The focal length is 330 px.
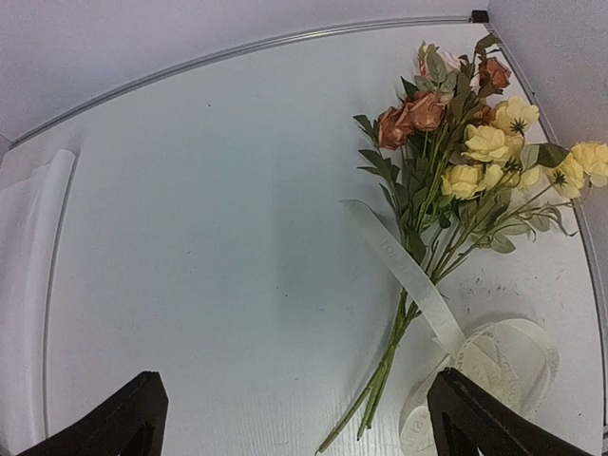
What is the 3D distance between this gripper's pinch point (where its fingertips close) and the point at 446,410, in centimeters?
4.5

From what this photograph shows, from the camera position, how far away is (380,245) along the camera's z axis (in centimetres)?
33.2

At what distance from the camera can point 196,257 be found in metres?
0.39

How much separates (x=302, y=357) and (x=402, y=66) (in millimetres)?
407

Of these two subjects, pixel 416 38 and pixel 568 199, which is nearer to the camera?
pixel 568 199

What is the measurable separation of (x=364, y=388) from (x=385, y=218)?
0.18 m

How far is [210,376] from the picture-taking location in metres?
0.34

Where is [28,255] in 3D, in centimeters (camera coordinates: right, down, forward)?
(-49.4, 4.8, 46.0)

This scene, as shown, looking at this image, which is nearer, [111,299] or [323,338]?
[323,338]

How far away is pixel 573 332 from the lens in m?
0.27

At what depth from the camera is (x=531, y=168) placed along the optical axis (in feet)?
0.95

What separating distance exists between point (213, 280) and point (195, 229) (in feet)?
0.24

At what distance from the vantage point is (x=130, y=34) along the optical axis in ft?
1.48

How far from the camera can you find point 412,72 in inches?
16.21

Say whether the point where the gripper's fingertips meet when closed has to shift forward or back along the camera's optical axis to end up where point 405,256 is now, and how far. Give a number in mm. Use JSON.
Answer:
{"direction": "forward", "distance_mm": 213}

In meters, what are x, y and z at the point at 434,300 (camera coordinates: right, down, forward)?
(0.128, 0.067, 0.283)

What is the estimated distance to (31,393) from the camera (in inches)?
14.48

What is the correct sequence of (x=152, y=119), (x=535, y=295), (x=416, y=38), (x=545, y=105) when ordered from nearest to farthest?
1. (x=535, y=295)
2. (x=545, y=105)
3. (x=416, y=38)
4. (x=152, y=119)

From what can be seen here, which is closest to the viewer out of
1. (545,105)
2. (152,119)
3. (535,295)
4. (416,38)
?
(535,295)

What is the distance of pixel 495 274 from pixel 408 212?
0.12m

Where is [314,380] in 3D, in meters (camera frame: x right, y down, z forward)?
(0.018, 0.157, 0.314)

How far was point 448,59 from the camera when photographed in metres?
0.32

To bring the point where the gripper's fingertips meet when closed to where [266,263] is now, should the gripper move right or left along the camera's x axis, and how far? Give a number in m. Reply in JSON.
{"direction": "left", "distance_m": 0.037}

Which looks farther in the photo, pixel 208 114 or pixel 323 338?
pixel 208 114

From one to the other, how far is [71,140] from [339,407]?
0.65 meters

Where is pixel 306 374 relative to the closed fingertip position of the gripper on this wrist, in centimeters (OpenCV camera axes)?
(0.7, 10.1, 22.4)

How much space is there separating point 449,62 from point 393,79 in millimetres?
106
